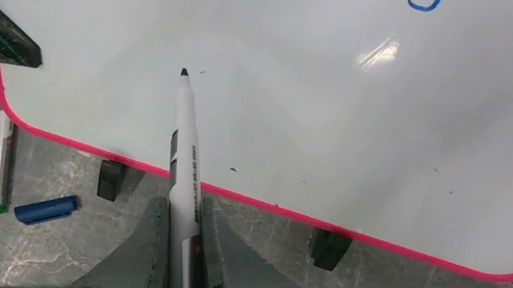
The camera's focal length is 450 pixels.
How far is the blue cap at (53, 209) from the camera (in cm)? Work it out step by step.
True size ≈ 4.4 cm
Edges: (16, 217), (79, 204)
Size in pixels = √((79 - 16)² + (217 - 204)²) = 64 px
Distance = focal length × true size / size in pixels = 450 × 4.4 / 64 = 30.9 cm
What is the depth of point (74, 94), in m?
0.28
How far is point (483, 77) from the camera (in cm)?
19.9
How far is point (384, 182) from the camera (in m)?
0.25
